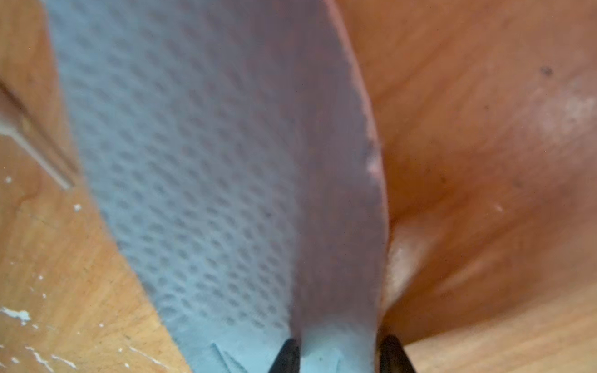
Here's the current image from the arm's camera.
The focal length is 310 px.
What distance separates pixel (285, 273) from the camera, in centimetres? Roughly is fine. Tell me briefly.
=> In camera coordinates, pixel (285, 273) has a depth of 9 centimetres.
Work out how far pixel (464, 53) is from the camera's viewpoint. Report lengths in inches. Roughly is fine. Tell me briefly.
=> Pixel (464, 53) is at a depth of 2 inches.
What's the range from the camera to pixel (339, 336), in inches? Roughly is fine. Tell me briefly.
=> The distance between the lens and pixel (339, 336) is 4 inches.
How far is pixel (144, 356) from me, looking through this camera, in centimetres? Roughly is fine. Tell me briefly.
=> Measured from the camera, pixel (144, 356) is 16 centimetres away.
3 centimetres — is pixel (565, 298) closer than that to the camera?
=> no
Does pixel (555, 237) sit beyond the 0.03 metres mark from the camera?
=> yes
